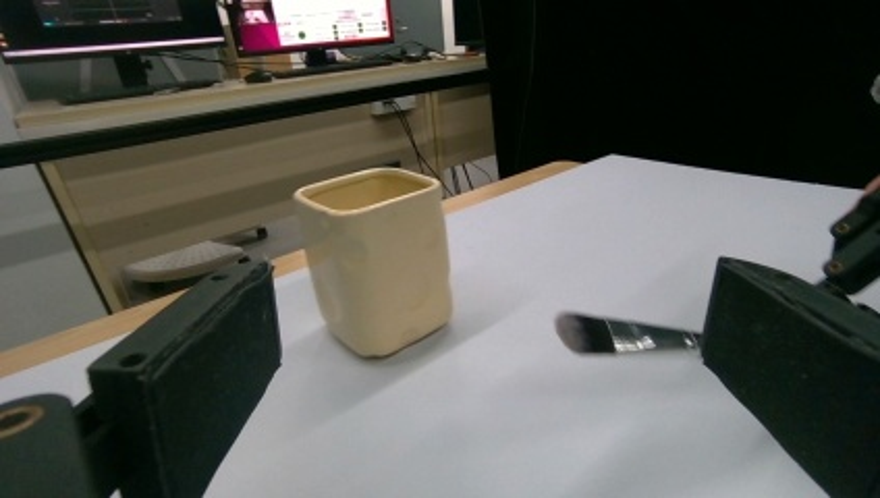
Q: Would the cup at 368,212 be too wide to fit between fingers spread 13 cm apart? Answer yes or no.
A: no
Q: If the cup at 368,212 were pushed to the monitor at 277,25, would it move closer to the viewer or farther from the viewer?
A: farther
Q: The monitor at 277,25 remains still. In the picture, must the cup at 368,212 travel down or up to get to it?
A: up
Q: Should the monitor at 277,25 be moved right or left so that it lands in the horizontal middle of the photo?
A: right
